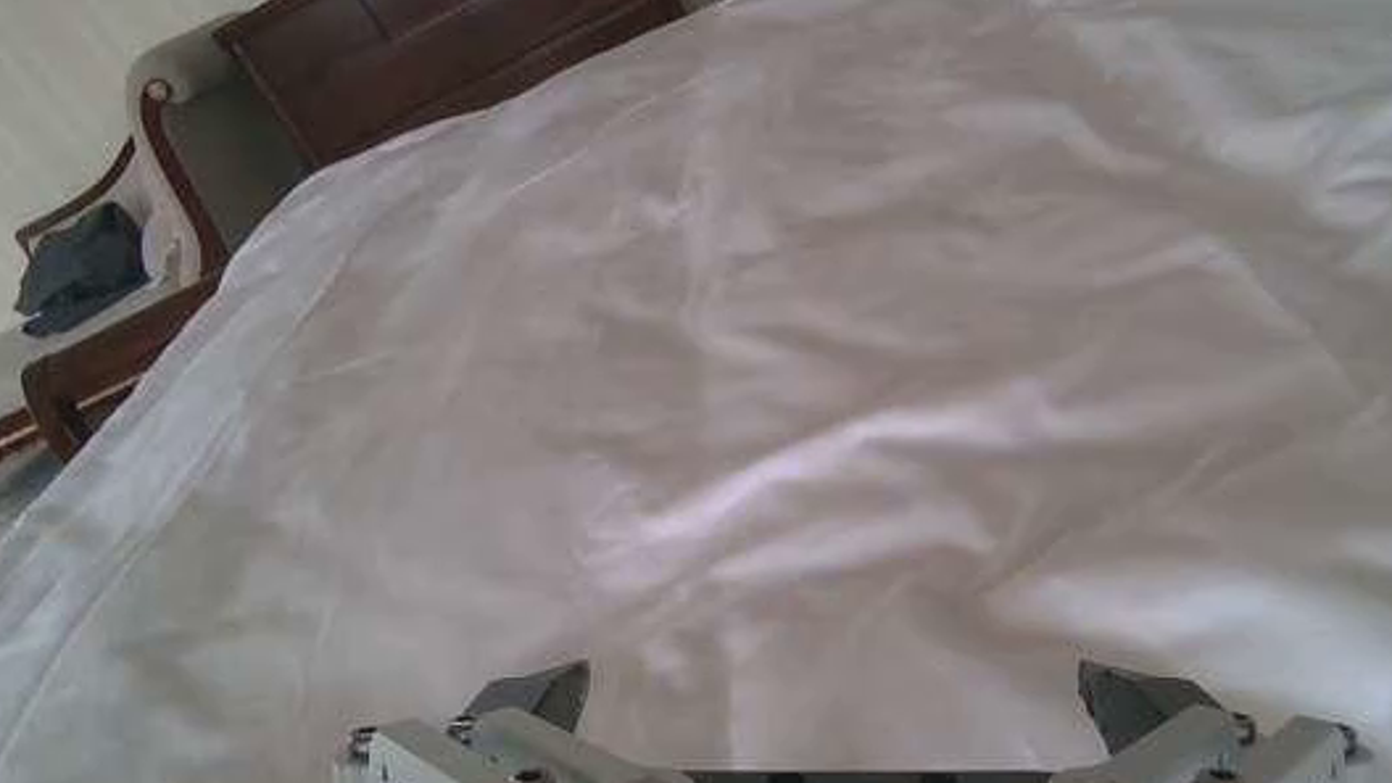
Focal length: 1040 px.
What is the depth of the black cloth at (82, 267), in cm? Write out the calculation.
True span: about 41.3 cm
Opposite edges: (17, 308), (140, 232)
Apparent span = sqrt((140 - 17)^2 + (308 - 232)^2) = 145 px
Distance from the camera = focal length * true span / apparent span = 1040 * 41.3 / 145 = 296.2 cm
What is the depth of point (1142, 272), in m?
0.462
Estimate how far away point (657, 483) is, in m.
0.494
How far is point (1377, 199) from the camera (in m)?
0.427
